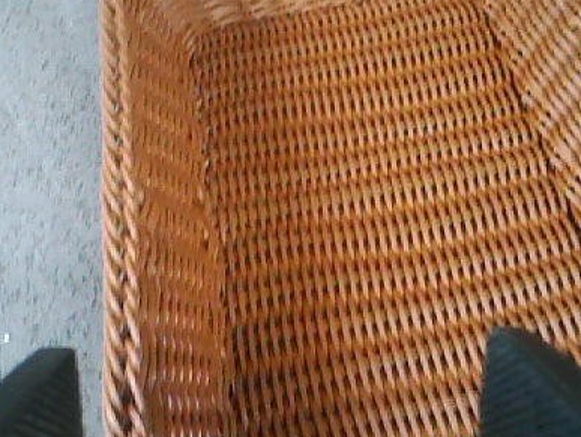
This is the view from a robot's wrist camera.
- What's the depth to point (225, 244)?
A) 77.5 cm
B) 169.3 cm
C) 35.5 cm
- C
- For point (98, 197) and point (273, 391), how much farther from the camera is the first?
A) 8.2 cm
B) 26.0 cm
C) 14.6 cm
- A
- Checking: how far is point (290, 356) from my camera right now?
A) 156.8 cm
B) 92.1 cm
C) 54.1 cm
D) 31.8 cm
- D
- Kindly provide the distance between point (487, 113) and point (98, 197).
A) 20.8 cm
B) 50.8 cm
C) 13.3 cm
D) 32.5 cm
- A
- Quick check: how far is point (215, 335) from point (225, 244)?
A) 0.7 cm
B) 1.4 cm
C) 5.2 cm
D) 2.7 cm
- C
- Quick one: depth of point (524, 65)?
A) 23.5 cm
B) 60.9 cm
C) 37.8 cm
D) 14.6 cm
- C
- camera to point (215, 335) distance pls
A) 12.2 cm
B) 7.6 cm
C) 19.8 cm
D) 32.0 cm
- D
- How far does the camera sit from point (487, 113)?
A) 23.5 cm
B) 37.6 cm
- B
